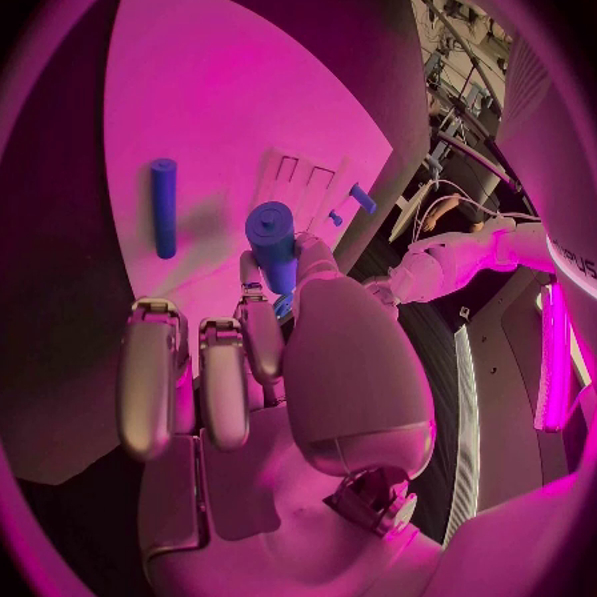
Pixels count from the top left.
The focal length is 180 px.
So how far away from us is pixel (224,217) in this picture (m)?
0.133
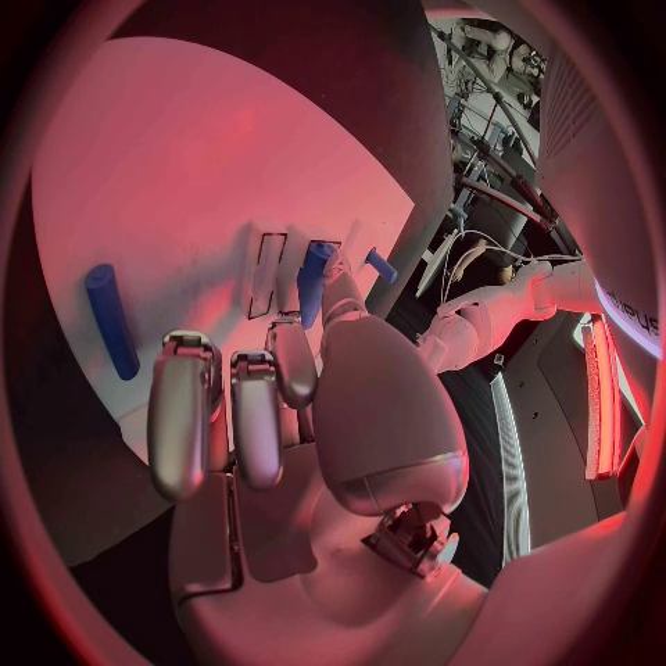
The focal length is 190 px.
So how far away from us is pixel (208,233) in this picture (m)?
0.082
